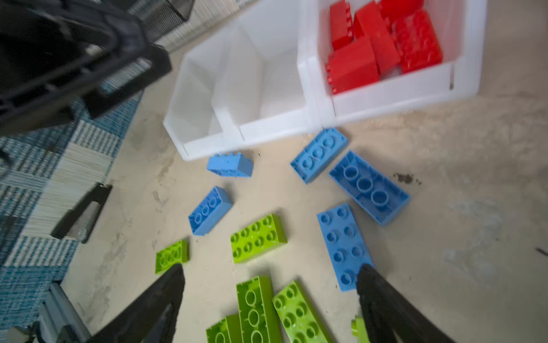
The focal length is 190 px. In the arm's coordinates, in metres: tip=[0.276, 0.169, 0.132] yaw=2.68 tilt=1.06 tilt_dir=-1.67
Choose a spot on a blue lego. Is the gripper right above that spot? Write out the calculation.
Blue lego: pixel (341, 237)
Where the gripper would land: (334, 278)
Offset right in the picture ≈ 0.016 m
Offset up in the picture ≈ 0.030 m
Picture right, in the arm's axes = (cos(yaw), sin(yaw)) = (cos(2.68), sin(2.68)) = (-0.895, 0.445)
Picture up, in the arm's axes = (-sin(yaw), cos(yaw)) = (-0.445, -0.895)
Move = offset right × picture right + offset up × picture up = 0.016 × (-0.895, 0.445) + 0.030 × (-0.445, -0.895) = (-0.028, -0.020) m
Target = tip + move = (0.276, 0.169) + (-0.028, -0.020) = (0.248, 0.149) m
Length of the move = √((-0.028)² + (-0.020)²) = 0.034 m
Lined up (within 0.02 m)? 0.034 ≥ 0.02, so no
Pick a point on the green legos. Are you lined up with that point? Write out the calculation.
Green legos: pixel (255, 309)
Where the gripper would land: (334, 278)
Offset right in the picture ≈ -0.077 m
Offset up in the picture ≈ -0.025 m
Picture right, in the arm's axes = (cos(yaw), sin(yaw)) = (cos(2.68), sin(2.68)) = (-0.895, 0.445)
Picture up, in the arm's axes = (-sin(yaw), cos(yaw)) = (-0.445, -0.895)
Move = offset right × picture right + offset up × picture up = -0.077 × (-0.895, 0.445) + (-0.025) × (-0.445, -0.895) = (0.080, -0.012) m
Target = tip + move = (0.276, 0.169) + (0.080, -0.012) = (0.356, 0.157) m
Length of the move = √(0.080² + (-0.012)²) = 0.081 m
Lined up (within 0.02 m)? 0.081 ≥ 0.02, so no
